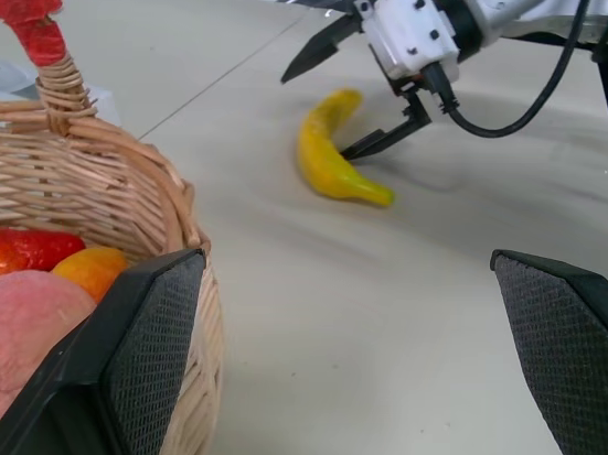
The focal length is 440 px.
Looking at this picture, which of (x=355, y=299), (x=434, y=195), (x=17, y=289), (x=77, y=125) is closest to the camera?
(x=17, y=289)

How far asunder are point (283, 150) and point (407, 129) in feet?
0.33

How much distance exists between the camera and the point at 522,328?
3.57 inches

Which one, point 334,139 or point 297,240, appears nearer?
point 297,240

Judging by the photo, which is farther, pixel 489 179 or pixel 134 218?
pixel 489 179

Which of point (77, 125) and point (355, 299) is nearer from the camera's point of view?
point (77, 125)

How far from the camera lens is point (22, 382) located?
0.11 meters

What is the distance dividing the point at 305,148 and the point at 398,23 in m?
0.11

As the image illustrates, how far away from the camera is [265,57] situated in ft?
1.65

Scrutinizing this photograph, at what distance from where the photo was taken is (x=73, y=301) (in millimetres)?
135

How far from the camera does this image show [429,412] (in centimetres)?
19.7

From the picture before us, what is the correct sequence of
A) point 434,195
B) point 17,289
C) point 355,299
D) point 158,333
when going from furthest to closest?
point 434,195 → point 355,299 → point 17,289 → point 158,333

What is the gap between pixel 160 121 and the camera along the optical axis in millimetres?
387

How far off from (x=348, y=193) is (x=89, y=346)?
10.06 inches

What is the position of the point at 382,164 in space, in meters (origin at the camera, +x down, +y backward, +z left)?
(-0.050, -0.345, -0.062)

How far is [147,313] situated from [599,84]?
572 millimetres

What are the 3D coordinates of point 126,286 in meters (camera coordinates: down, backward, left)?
(0.010, -0.074, 0.030)

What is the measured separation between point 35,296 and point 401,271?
19.4 cm

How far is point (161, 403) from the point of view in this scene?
2.98 inches

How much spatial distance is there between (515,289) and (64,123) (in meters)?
0.18

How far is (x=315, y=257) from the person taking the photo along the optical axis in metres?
0.27

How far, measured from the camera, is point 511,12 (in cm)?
27.9

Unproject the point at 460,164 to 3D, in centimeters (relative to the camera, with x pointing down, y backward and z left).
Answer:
(-5.1, -34.9, -12.6)
